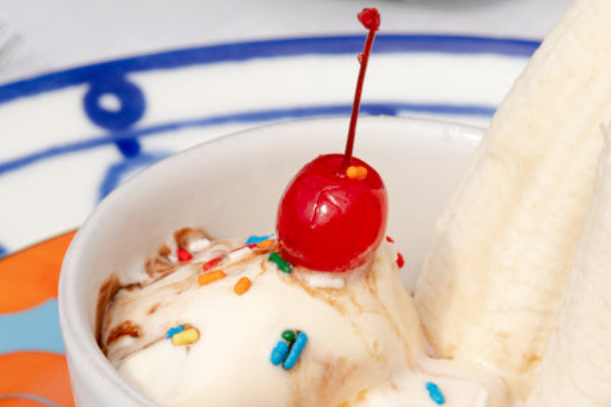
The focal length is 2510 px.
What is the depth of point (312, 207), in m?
0.367
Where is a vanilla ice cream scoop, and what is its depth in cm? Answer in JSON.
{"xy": [291, 351], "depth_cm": 36.4}
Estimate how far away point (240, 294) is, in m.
0.372
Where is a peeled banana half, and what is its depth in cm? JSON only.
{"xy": [594, 182], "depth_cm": 37.5}
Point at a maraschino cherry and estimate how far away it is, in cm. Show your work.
Pixel: (335, 196)
Edge pixels: (319, 270), (374, 7)
Span in pixels = √((374 - 319)² + (270 - 7)²) = 269 px
True span ≈ 3.9 cm
Distance from the camera = focal length · true span / span in pixels = 2510 · 3.9 / 269 = 36.4 cm
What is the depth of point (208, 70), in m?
0.496
